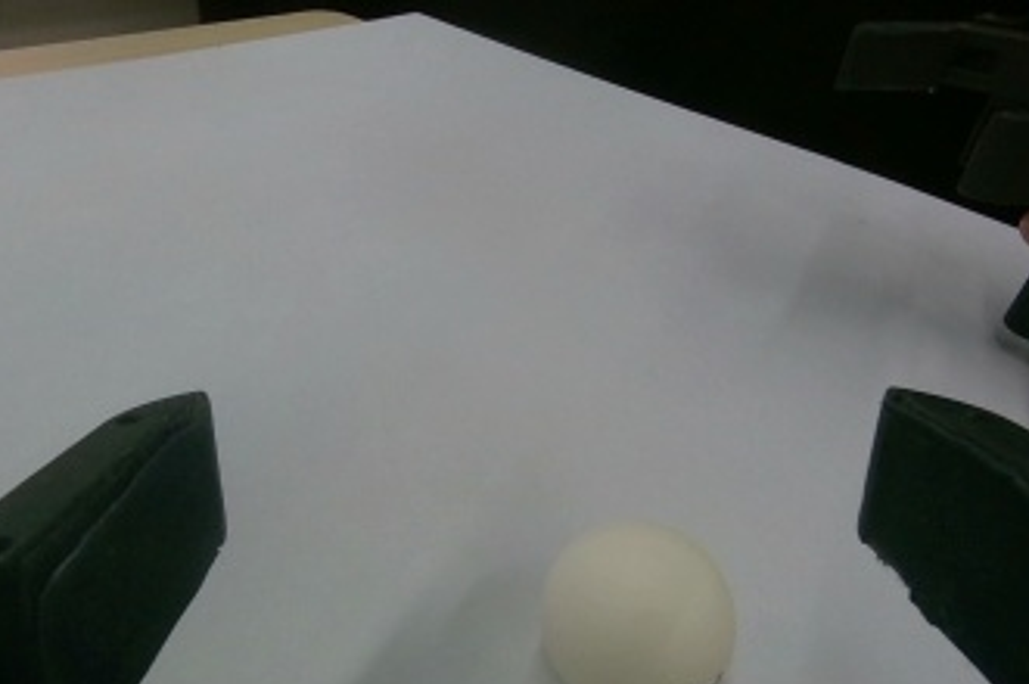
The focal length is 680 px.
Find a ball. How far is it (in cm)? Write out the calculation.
Pixel: (638, 617)
Endpoints: (542, 621), (735, 621)
Span in pixels = 735 - 542 = 193 px
Physical span ≈ 3.9 cm
Depth = focal length × physical span / span in pixels = 680 × 3.9 / 193 = 13.7 cm
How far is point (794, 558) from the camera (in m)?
0.191
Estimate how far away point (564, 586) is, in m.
0.138
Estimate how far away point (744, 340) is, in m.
0.269
